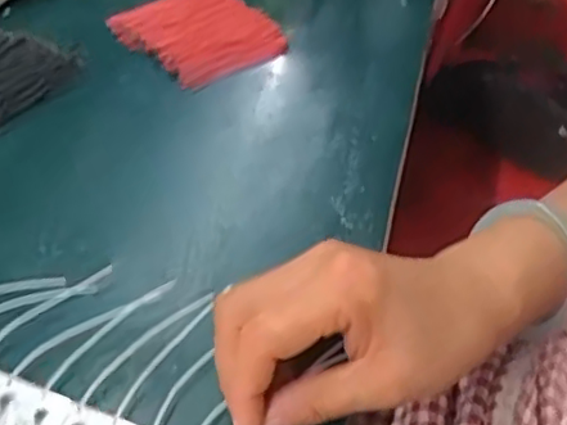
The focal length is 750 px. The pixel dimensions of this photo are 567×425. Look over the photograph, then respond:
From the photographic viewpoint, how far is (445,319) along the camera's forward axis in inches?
12.23

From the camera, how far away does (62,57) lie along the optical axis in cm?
51.7

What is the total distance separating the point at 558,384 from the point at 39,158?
1.044 feet

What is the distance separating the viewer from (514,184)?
30.76 inches

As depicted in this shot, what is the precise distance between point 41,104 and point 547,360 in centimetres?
34.3

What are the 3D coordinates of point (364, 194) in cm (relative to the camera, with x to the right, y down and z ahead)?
(4.7, -1.0, 43.5)

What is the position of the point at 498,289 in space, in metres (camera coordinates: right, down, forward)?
(0.093, 0.034, 0.329)

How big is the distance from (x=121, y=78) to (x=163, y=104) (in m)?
0.04

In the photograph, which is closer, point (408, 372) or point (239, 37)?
point (408, 372)

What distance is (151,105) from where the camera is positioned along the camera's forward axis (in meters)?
0.49

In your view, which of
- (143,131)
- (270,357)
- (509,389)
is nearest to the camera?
(270,357)

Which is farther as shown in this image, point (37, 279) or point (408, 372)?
point (37, 279)

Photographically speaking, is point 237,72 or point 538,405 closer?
point 538,405

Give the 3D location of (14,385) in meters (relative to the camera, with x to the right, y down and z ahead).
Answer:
(-0.121, 0.078, 0.331)

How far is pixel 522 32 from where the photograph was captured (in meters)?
1.34

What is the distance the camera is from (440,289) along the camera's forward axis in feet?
1.02

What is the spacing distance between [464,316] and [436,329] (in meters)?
0.02

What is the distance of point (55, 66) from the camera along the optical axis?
510 millimetres

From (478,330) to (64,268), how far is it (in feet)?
0.69

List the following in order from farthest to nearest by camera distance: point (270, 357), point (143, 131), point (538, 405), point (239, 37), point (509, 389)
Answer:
point (239, 37)
point (143, 131)
point (509, 389)
point (538, 405)
point (270, 357)

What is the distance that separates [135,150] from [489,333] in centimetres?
25.9

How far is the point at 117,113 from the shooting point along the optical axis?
48.5cm

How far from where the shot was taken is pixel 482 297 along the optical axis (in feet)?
1.06
